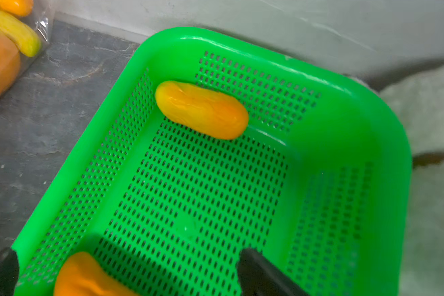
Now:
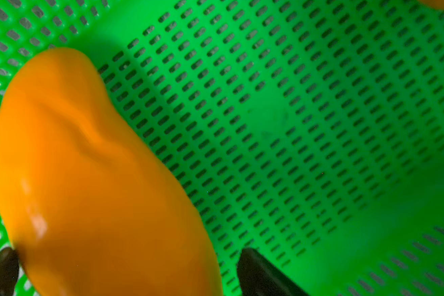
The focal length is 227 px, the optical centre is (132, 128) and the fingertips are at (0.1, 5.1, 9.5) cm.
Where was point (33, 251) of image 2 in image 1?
out of view
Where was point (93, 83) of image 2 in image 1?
[91, 267]
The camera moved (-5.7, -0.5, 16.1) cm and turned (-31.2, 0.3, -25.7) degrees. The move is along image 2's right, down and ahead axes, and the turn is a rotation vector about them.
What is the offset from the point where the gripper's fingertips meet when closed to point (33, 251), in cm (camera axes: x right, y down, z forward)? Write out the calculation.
Match in image 1: out of view, so can't triangulate
Depth by eye ≈ 8.9 cm
Right of the camera ≈ -3.9 cm
Down from the camera ≈ 4.5 cm
From the fingertips = (right, down, depth) − fingertips = (-3.9, 4.5, 8.9) − (0.1, 5.1, 9.5) = (-4.0, -0.6, -0.6) cm
Between the fingers? maybe
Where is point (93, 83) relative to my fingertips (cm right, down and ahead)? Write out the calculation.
Match in image 1: (91, 267)
Lens distortion: small, but non-square pixels can throw off triangulation
Depth by eye ≈ 11.3 cm
Right of the camera ≈ -2.0 cm
Down from the camera ≈ -2.1 cm
From the fingertips = (right, down, depth) − fingertips = (-2.0, -2.1, 11.3) − (0.1, 5.1, 9.5) = (-2.1, -7.2, 1.8) cm
Between the fingers? no
